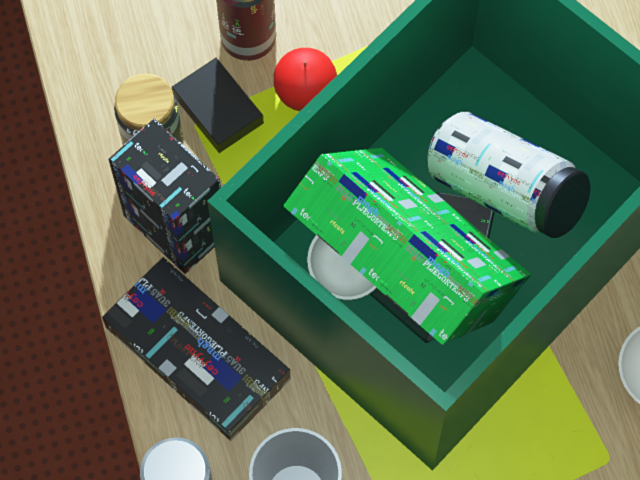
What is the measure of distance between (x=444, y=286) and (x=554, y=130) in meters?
0.402

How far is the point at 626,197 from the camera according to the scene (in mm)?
1949

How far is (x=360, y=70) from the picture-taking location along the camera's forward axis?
1.765 m

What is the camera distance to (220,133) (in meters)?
1.955

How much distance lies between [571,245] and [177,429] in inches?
18.02

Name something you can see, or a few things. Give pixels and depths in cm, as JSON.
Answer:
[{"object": "box", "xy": [166, 194], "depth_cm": 179.0}]

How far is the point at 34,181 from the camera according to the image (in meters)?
2.972

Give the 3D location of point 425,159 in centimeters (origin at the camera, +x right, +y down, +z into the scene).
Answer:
(11.4, -8.7, 196.6)

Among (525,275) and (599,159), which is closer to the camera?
(525,275)

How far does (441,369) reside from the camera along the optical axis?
188.0cm

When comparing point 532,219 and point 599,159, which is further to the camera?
point 599,159

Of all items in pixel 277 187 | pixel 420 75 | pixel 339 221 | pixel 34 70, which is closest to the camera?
pixel 339 221

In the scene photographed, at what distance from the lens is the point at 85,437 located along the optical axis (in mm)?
2815

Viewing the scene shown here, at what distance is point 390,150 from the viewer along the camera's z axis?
77.54 inches

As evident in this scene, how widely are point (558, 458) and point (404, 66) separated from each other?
0.429 metres

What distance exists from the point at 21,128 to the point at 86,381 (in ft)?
1.487

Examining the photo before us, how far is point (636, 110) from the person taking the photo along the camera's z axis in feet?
6.036

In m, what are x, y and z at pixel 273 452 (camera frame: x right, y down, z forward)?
(-0.046, 0.209, 1.796)
